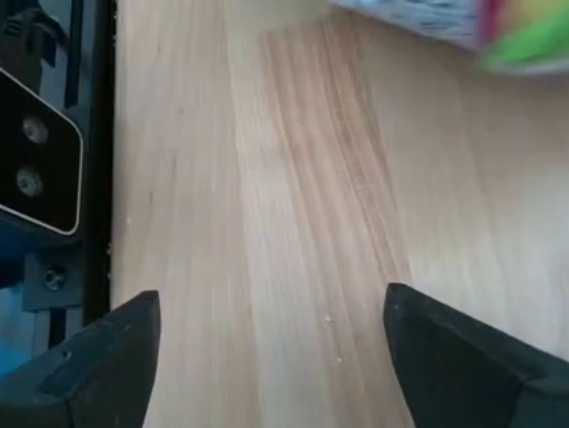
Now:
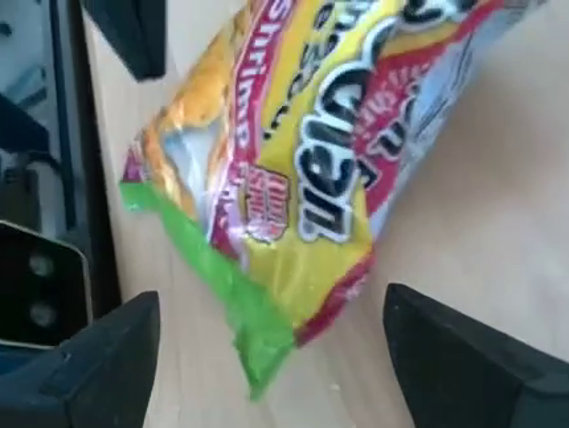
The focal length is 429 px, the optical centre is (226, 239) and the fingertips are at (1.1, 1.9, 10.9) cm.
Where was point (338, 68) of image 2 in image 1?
out of view
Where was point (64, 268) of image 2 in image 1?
[58, 142]
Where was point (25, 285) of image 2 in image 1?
[15, 145]
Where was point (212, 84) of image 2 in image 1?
out of view
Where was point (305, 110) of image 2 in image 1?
out of view
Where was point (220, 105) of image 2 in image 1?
out of view
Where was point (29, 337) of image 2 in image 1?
[11, 201]
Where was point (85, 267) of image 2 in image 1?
[81, 147]
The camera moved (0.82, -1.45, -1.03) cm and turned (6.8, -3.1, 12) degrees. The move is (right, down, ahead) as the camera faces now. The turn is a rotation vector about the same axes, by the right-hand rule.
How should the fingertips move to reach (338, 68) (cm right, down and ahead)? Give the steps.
Same point in image 1: out of view, so can't triangulate
Depth ≈ 9.4 cm
Right of the camera = (x - centre x) * depth / focal length = (338 - 226) * 9.4 / 429 = 2.5 cm
Down from the camera = (y - centre y) * depth / focal length = (68 - 239) * 9.4 / 429 = -3.7 cm
Offset = (right, down, depth) - fingertips = (2.5, -3.7, 9.4) - (1.1, 1.9, 10.9) = (1.4, -5.6, -1.5) cm
Is that point where the fingertips would close? no
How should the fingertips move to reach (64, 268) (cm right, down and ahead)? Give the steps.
Same point in image 1: (58, 142)
Lens distortion: small
With the camera's turn undone = (58, 142) rotated by (-6.8, 3.1, -12) degrees = (76, 229)
Parallax in y = 229 - 268 = -39 px
Pixels from centre = 229 - 239 = -10 px
Depth = (focal length * move down - pixels from centre * move ahead) / parallax = (429 * (-1.45) - (-10) * (-1.03)) / (-39) = (-622.05 - 10.3) / (-39) = -632.35 / (-39) = 16.2 cm
Right of the camera = (x - centre x) * depth / focal length = (64 - 226) * 16.2 / 429 = -6.1 cm
Down from the camera = (y - centre y) * depth / focal length = (268 - 239) * 16.2 / 429 = 1.1 cm
Offset = (right, down, depth) - fingertips = (-6.1, 1.1, 16.2) - (1.1, 1.9, 10.9) = (-7.2, -0.8, 5.3) cm
Is that point where the fingertips would close? no
